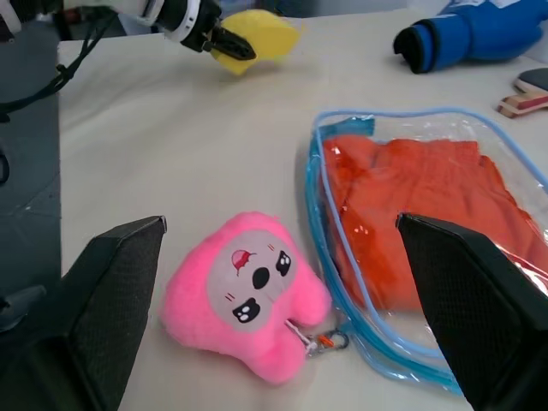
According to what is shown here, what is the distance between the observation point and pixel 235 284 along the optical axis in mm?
185

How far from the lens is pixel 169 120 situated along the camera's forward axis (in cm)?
40.8

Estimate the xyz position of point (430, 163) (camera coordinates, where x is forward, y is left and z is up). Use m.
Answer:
(0.305, -0.146, 0.036)

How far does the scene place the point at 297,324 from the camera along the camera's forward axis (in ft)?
0.694

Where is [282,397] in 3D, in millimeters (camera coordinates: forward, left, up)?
(187, -8, -108)

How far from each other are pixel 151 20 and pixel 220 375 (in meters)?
0.365

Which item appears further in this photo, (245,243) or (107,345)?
(245,243)

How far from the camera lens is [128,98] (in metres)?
0.445

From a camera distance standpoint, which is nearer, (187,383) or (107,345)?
(107,345)

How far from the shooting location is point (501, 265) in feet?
0.215

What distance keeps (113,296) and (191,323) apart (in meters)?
0.121

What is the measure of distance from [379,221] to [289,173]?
11.3 cm

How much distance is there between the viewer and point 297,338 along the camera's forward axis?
19.9cm

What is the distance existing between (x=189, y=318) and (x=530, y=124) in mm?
482

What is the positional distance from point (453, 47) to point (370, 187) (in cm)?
39.1

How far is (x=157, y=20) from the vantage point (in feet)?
1.247

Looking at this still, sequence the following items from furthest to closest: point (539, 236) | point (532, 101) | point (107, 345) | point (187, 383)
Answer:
point (532, 101)
point (539, 236)
point (187, 383)
point (107, 345)

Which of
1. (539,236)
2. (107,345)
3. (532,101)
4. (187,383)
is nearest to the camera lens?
(107,345)

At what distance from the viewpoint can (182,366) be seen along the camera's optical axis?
0.653 ft

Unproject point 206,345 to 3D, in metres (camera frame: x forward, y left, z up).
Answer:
(0.183, 0.034, -0.077)

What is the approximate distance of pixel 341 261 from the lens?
0.225m

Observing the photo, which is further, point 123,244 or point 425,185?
point 425,185

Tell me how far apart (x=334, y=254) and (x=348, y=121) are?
0.166m
